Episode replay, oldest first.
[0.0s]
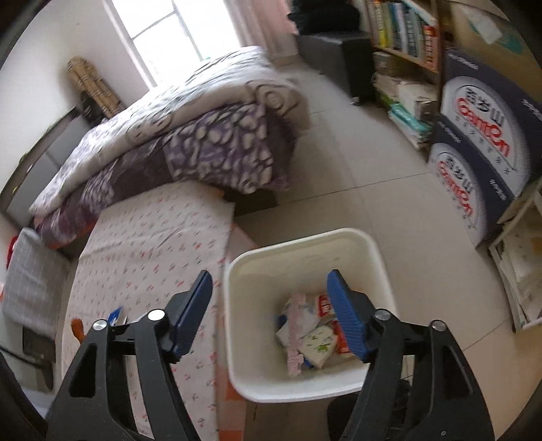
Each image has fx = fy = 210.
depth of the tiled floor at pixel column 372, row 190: 63 cm
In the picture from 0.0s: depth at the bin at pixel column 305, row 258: 33 cm
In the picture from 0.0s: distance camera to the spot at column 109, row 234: 48 cm
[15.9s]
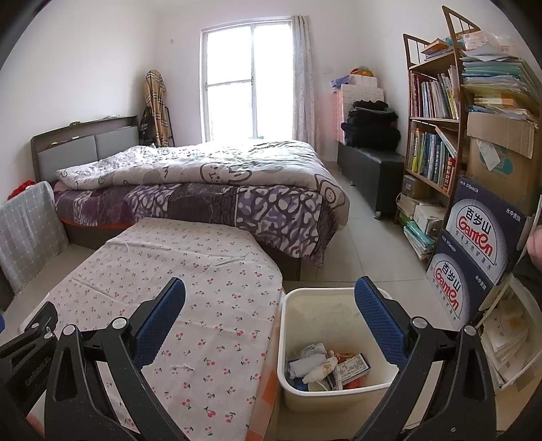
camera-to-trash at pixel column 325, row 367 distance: 39 cm
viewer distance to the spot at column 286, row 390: 22 cm
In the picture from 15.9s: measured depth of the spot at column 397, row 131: 147 cm
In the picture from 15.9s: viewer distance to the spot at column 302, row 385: 39 cm
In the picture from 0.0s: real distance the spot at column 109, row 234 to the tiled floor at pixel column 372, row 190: 84 cm
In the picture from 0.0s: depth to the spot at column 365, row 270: 31 cm
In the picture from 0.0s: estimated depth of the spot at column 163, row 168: 51 cm
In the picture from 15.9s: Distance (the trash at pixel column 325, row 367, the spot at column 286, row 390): 23 cm
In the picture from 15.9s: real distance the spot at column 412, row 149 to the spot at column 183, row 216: 120 cm
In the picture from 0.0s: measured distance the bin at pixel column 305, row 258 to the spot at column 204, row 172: 34 cm
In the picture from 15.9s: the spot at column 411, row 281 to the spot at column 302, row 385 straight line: 64 cm
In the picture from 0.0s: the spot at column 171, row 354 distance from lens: 6 cm
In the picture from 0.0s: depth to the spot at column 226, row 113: 46 cm
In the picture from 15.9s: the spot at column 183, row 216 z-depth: 69 cm
